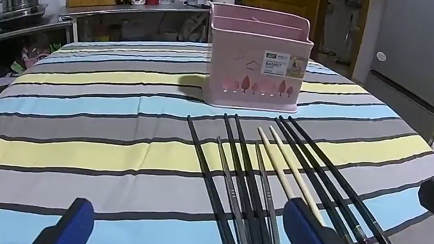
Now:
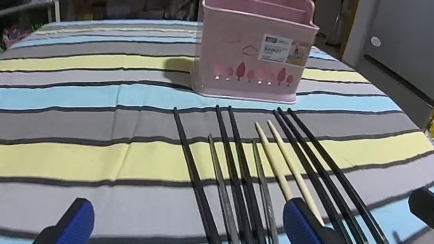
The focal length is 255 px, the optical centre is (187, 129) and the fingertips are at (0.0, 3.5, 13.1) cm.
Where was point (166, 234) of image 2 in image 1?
[180, 211]
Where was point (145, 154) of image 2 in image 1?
[163, 151]
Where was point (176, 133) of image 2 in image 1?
[189, 135]
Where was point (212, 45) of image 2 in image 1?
[220, 62]
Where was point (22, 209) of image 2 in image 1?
[56, 193]
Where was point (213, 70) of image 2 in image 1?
[222, 84]
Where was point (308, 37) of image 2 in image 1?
[305, 52]
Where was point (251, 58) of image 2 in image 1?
[255, 72]
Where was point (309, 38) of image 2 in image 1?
[305, 53]
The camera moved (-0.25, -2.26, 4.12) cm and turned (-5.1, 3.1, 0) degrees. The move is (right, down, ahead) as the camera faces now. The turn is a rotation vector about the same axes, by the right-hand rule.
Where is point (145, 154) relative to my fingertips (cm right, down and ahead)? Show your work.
In image 1: (163, 151)
Lens distortion: small
With the camera's turn undone = (163, 151) rotated by (5.1, -3.1, 0) degrees = (149, 128)
Shift in y = 128 − 154 = -26 px
Pixels from centre = 128 − 129 = -1 px
Depth = (focal length × move down − pixels from centre × move ahead) / shift = (255 × (-2.26) − (-1) × 4.12) / (-26) = (-576.3 − (-4.12)) / (-26) = -572.18 / (-26) = 22.0 cm
Right of the camera = (x − centre x) × depth / focal length = (145 − 187) × 22.0 / 255 = -3.6 cm
Down from the camera = (y − centre y) × depth / focal length = (154 − 129) × 22.0 / 255 = 2.2 cm
Offset = (right, down, depth) − fingertips = (-3.6, 2.2, 22.0) − (0.0, 3.5, 13.1) = (-3.6, -1.3, 8.9) cm
Is that point where the fingertips would close? no
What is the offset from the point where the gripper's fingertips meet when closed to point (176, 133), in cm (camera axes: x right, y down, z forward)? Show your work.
In image 1: (189, 135)
Lens distortion: small
With the camera's turn undone = (189, 135) rotated by (5.1, -3.1, 0) degrees = (175, 112)
Shift in y = 112 − 133 = -21 px
Pixels from centre = 112 − 129 = -17 px
Depth = (focal length × move down − pixels from centre × move ahead) / shift = (255 × (-2.26) − (-17) × 4.12) / (-21) = (-576.3 − (-70.04)) / (-21) = -506.26 / (-21) = 24.1 cm
Right of the camera = (x − centre x) × depth / focal length = (176 − 187) × 24.1 / 255 = -1.0 cm
Down from the camera = (y − centre y) × depth / focal length = (133 − 129) × 24.1 / 255 = 0.4 cm
Offset = (right, down, depth) − fingertips = (-1.0, 0.4, 24.1) − (0.0, 3.5, 13.1) = (-1.0, -3.1, 11.0) cm
Is that point where the fingertips would close? no
